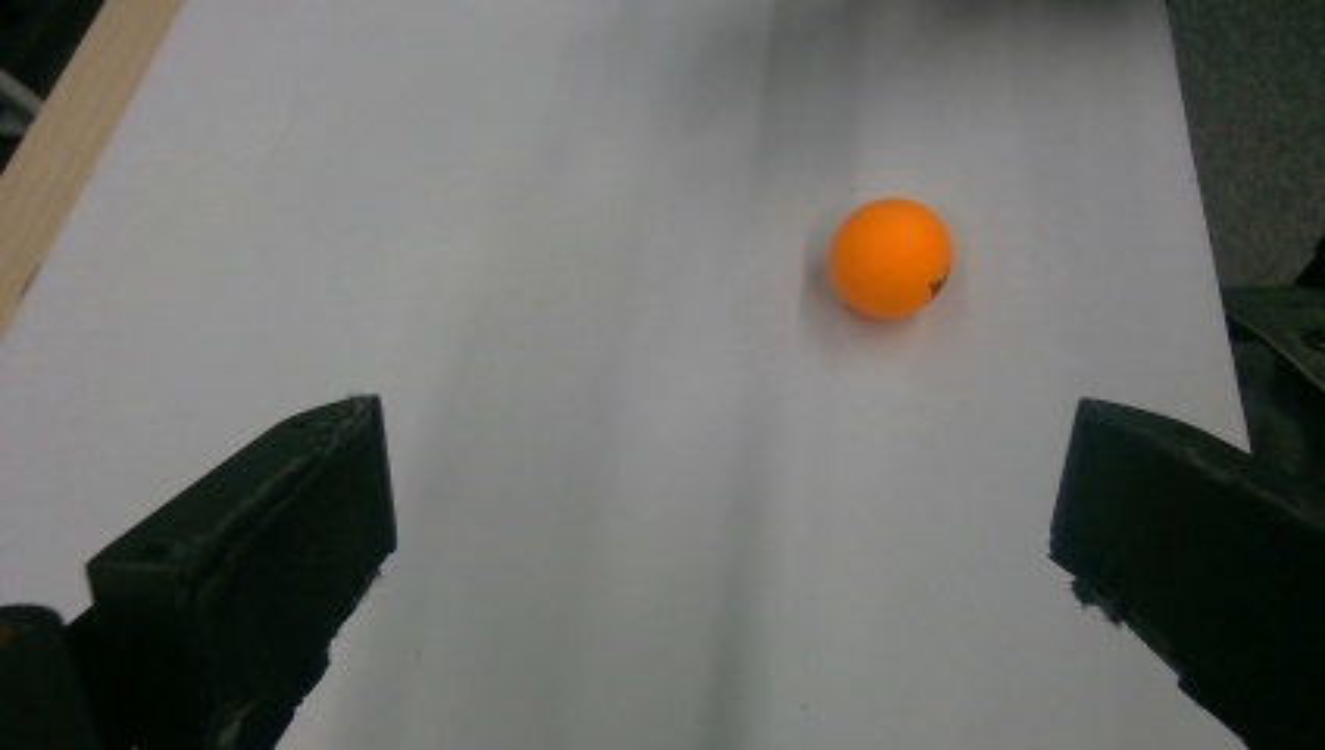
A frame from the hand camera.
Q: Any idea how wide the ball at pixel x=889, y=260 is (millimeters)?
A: 40
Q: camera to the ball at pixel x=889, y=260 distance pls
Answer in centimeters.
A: 21.6
